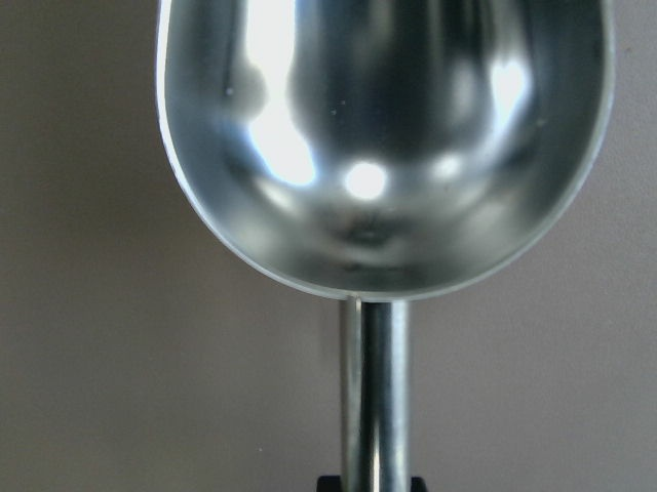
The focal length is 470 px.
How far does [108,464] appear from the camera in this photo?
0.216m

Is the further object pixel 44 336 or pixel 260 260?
pixel 44 336

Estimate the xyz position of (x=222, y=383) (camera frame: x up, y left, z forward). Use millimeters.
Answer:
(-60, 46, 203)

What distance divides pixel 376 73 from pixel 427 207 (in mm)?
45

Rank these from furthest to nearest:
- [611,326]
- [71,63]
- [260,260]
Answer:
[611,326]
[71,63]
[260,260]

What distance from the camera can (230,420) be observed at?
20.8cm

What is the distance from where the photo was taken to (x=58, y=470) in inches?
8.57

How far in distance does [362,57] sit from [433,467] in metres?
0.174

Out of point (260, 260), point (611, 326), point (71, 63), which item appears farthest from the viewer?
point (611, 326)

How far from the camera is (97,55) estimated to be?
167 millimetres

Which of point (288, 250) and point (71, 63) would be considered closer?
point (288, 250)

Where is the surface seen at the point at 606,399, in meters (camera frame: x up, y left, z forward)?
(-0.066, -0.117, 0.200)

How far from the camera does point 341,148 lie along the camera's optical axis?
14.8cm

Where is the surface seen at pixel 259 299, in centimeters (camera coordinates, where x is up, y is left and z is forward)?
(-2.2, 2.8, 19.1)

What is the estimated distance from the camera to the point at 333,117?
147 millimetres

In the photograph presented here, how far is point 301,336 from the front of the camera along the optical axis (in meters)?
0.196

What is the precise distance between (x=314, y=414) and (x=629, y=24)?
7.46 inches

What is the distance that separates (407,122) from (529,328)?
102 mm

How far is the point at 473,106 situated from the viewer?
0.145 m

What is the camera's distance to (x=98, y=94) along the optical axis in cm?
17.1

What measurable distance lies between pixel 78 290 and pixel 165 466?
0.090m

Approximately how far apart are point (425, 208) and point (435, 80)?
0.040m

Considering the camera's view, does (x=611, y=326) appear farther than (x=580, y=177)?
Yes
